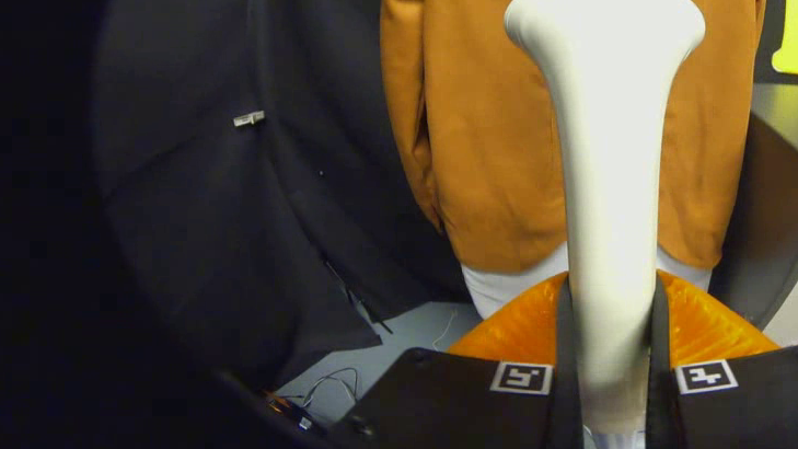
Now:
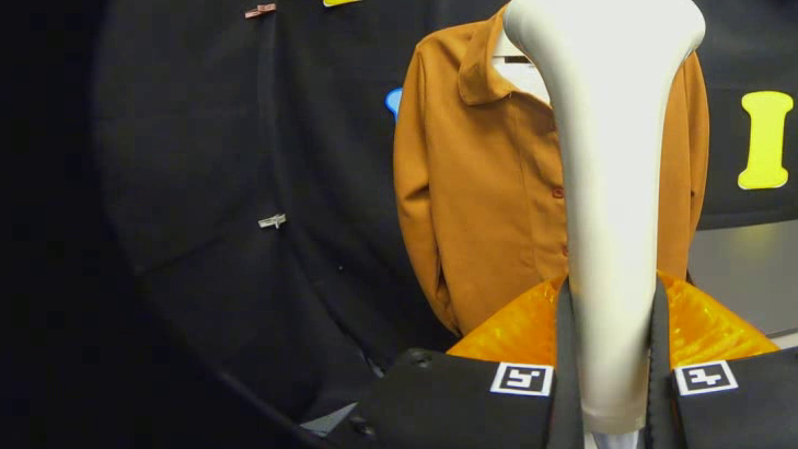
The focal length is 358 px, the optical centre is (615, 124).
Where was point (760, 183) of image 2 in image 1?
[794, 67]
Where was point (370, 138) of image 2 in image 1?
[366, 10]
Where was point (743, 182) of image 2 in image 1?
[777, 63]
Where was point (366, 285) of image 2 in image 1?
[349, 191]
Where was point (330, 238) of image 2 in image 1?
[312, 136]
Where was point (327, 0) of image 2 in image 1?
out of view
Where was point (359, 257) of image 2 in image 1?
[343, 156]
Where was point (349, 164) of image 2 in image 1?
[340, 43]
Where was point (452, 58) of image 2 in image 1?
out of view
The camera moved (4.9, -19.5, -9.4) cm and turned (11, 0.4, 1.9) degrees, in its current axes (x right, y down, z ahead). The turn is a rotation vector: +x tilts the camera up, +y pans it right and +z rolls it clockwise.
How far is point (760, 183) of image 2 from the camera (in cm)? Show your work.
In image 1: (794, 67)
Lens distortion: too large to triangulate
Estimated depth ≈ 100.2 cm
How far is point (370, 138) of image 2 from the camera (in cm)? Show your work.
In image 1: (366, 10)
Lens distortion: too large to triangulate
Estimated depth ≈ 76.4 cm
